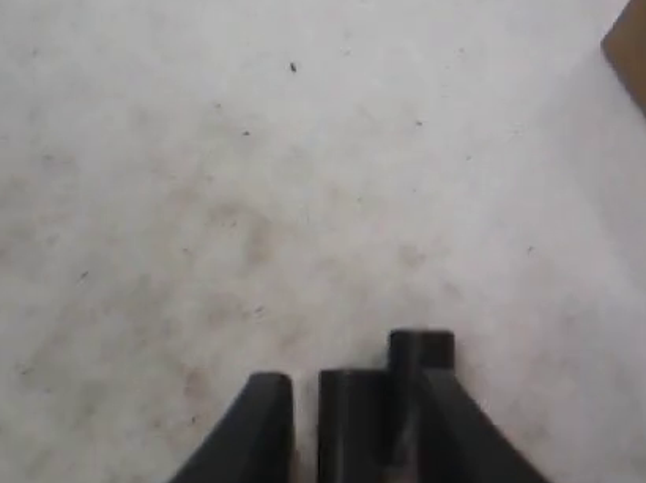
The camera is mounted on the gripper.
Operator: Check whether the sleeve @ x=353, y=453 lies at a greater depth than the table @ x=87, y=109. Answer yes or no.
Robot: No
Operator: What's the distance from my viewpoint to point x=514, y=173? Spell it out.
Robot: Twenty-two centimetres
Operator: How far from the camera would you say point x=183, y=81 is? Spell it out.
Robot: Twenty-two centimetres
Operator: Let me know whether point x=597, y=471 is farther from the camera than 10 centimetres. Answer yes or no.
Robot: Yes
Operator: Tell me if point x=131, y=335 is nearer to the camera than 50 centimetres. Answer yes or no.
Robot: Yes
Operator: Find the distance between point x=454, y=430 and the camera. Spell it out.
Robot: Ten centimetres
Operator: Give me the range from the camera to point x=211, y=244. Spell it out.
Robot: Twenty-two centimetres
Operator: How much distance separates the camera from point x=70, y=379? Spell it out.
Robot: Twenty-one centimetres
